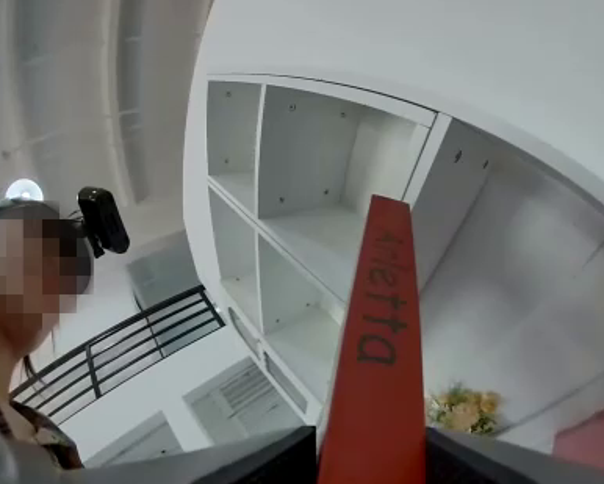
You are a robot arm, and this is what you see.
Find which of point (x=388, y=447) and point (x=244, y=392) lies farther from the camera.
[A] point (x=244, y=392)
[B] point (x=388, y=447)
A
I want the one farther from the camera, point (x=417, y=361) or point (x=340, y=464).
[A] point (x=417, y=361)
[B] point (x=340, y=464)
A
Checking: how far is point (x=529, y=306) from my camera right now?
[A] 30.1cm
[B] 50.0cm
A
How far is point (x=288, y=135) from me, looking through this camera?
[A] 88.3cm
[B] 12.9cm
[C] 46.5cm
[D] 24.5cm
C
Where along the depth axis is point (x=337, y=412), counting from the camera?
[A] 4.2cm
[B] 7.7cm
B
